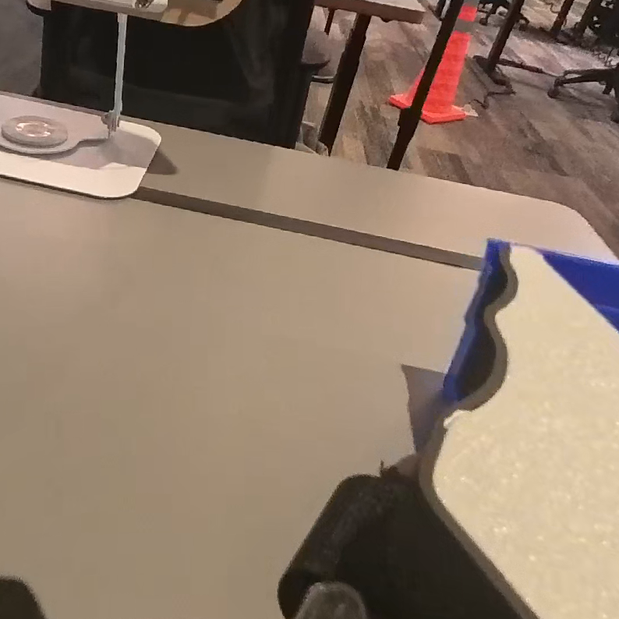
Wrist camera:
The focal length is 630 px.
Do you think the point at (612, 466) or the point at (255, 54) is closer to the camera?
That would be the point at (612, 466).
How far does the point at (199, 1) lie from the point of view of this shot?
457 millimeters.
How far off is the point at (199, 1) from the point at (612, 466)?
I get 467 millimeters.
